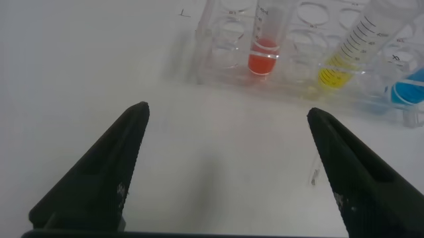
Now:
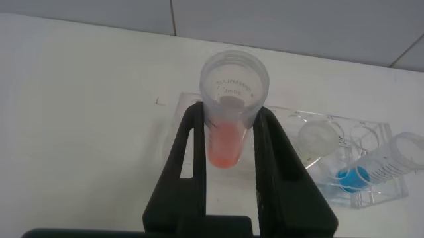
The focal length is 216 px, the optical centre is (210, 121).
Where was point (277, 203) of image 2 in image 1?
on the gripper
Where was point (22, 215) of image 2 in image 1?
[42, 118]
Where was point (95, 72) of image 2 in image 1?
out of view
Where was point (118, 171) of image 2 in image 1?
[138, 81]
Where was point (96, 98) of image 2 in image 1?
[113, 10]
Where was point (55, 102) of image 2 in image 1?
[69, 13]
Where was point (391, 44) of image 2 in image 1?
out of view
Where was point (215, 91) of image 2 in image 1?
moved
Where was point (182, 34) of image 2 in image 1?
out of view
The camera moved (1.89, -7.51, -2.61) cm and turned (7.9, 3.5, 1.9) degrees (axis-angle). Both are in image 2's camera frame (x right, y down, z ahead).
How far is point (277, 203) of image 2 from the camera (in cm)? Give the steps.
Same point in image 1: it moves with the camera, so can't triangulate
Estimated depth ≈ 7.1 cm
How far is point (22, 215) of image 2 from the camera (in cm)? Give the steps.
Same point in image 1: (42, 118)
Lens distortion: small
Corrected for the turn = (42, 118) rotated by (-7.9, -3.5, -1.9) degrees = (18, 155)
Shift in y = 155 − 215 = -60 px
Pixels from centre = 155 − 121 = 34 px
Depth = (focal length × move down − pixels from centre × move ahead) / shift = (216 × (-7.51) − 34 × (-2.61)) / (-60) = (-1622.16 − (-88.74)) / (-60) = -1533.42 / (-60) = 25.6 cm
